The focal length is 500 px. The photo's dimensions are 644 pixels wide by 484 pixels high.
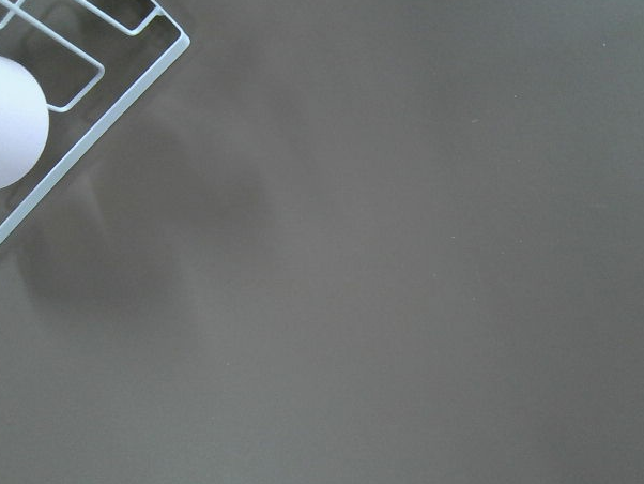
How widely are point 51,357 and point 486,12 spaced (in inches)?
15.23

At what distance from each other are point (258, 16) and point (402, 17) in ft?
0.327

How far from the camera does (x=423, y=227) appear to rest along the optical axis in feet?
1.114

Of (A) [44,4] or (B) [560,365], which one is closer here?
(B) [560,365]

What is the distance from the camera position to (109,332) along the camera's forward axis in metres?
0.354

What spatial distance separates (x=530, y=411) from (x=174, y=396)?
0.245 meters

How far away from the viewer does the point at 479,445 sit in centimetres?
33.7

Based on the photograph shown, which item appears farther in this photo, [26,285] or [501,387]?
[26,285]

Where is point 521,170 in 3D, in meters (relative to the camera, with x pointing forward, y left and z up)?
(0.336, -0.135, 0.048)

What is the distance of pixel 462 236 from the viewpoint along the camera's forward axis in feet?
1.109

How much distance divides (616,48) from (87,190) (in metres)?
0.377

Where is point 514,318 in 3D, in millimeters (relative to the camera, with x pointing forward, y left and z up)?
(336, -130, -52)

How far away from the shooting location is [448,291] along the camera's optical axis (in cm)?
33.8

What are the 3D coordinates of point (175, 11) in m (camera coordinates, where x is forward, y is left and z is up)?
(0.351, 0.102, 0.162)

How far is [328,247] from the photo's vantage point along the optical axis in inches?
13.54

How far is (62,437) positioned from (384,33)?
0.364 meters

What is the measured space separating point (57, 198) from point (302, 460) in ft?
0.832

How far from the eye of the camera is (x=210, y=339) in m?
0.349

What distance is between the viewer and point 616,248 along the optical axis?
33.2 cm

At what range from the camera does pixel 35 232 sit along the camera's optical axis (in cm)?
35.8
